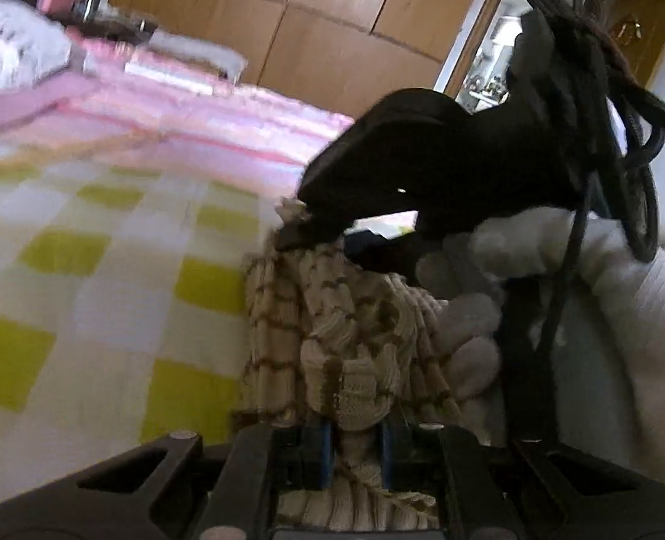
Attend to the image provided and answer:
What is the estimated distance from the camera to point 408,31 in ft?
6.71

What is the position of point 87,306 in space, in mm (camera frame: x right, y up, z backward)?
(-138, -19, -233)

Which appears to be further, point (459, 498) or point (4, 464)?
point (4, 464)

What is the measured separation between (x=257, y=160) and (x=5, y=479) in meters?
0.53

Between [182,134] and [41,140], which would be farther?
[182,134]

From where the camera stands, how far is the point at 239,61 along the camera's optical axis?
4.515 feet

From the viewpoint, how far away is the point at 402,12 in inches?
78.20

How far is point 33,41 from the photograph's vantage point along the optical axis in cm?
48.8

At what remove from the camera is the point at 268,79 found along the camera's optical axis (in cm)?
208.3

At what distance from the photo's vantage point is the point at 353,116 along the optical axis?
7.347 ft

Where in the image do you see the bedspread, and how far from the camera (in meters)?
[45, 299], 0.223 meters

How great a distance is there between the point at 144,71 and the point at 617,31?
2.91 meters

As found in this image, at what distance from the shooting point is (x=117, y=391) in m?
0.19

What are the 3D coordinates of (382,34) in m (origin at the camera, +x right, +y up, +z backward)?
(0.231, 1.153, -2.036)

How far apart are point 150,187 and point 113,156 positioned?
0.383 ft

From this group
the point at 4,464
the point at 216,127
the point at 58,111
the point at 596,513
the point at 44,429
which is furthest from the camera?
the point at 216,127

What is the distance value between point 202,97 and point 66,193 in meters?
0.59

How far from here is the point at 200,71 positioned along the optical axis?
3.549 ft
